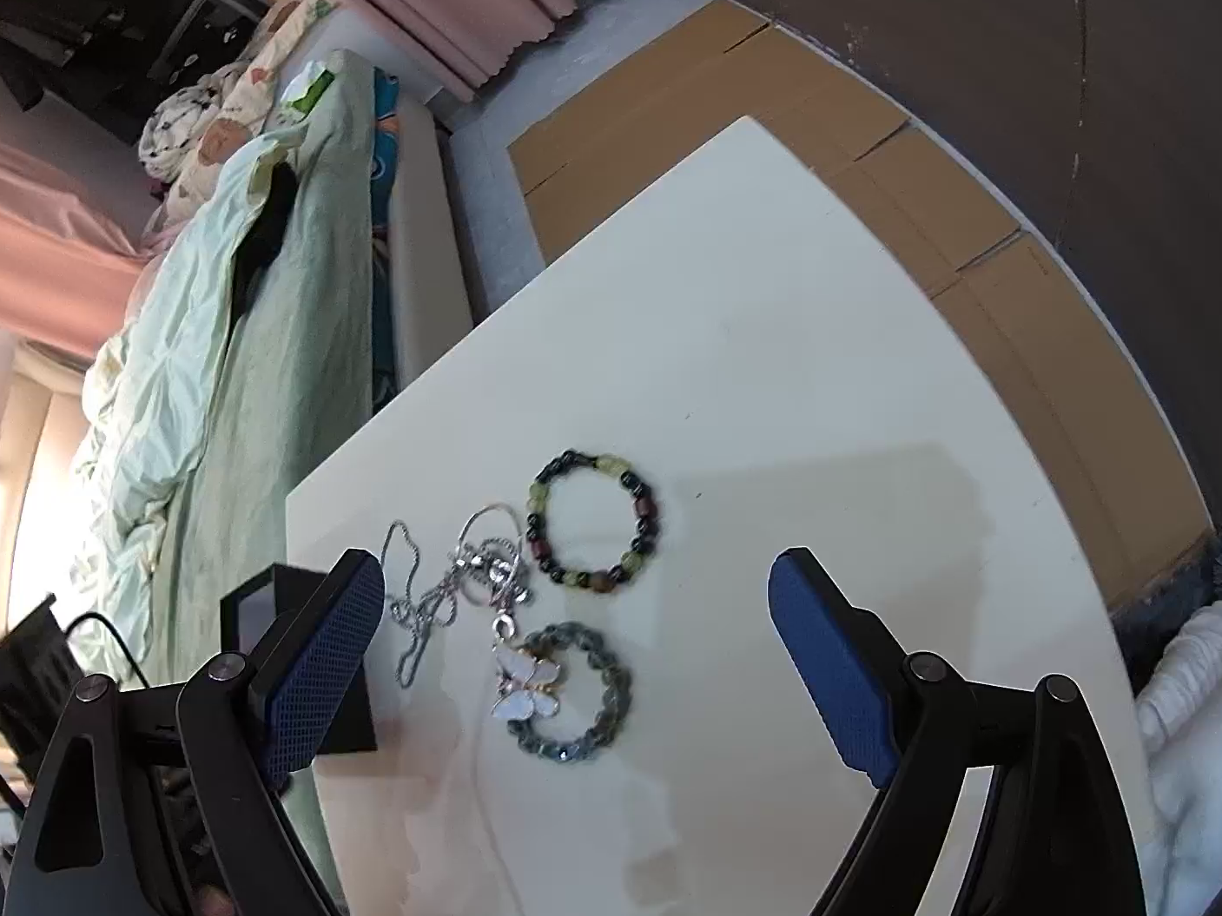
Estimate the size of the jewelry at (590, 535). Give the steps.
Physical size ~ 5.6 cm
Edges: (584, 589), (600, 455)
Size in pixels = sqrt((600 - 584)**2 + (589 - 455)**2) = 135 px
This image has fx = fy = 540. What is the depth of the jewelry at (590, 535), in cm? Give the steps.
Distance = focal length * physical size / size in pixels = 540 * 5.6 / 135 = 22.4 cm
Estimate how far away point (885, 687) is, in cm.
6.5
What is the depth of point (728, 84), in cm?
84.2
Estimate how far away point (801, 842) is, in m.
0.125
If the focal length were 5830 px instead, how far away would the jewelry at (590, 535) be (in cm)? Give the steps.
Distance = focal length * physical size / size in pixels = 5830 * 5.6 / 135 = 241.8 cm
